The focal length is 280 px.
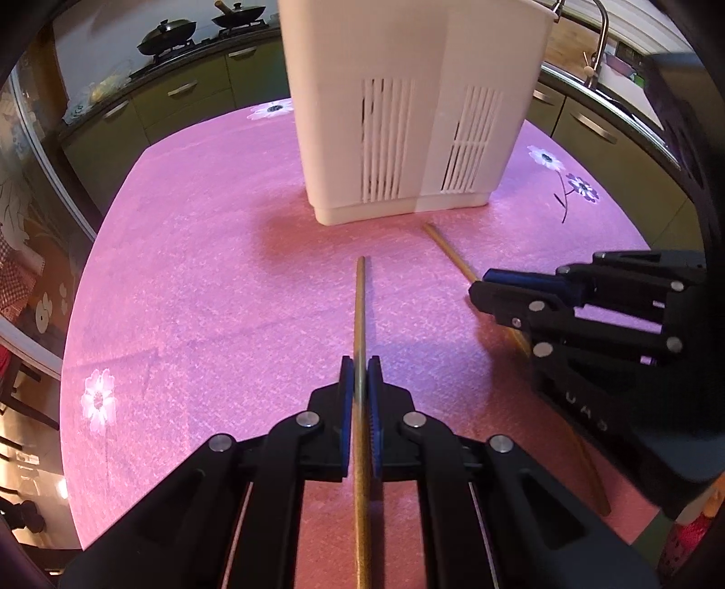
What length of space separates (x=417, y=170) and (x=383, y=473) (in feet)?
0.498

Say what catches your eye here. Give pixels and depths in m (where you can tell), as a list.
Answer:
- wooden chopstick [360,308]: 0.144 m
- sink tap [600,40]
- stove [175,52]
- white slotted utensil holder [408,113]: 0.116 m

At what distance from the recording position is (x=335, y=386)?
10.0cm

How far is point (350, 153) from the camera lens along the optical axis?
132mm

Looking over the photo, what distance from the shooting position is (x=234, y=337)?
0.453 ft

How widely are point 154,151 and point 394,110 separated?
359 mm

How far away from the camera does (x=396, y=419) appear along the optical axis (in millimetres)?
82

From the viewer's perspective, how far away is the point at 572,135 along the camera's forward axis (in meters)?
0.471

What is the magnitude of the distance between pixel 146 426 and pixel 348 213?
0.584ft

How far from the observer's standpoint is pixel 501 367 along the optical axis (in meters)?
0.130

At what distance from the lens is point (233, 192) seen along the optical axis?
0.202 meters

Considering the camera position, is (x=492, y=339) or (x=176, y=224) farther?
(x=176, y=224)

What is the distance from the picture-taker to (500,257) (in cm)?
16.7

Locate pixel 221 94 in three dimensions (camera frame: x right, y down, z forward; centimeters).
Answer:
(-67.3, -99.3, 96.7)

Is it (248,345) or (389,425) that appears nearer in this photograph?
(389,425)

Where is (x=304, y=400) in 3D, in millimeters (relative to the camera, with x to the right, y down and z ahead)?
(-26, 48, 123)

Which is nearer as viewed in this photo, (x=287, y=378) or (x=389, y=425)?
(x=389, y=425)

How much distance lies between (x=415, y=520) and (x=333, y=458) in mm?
66
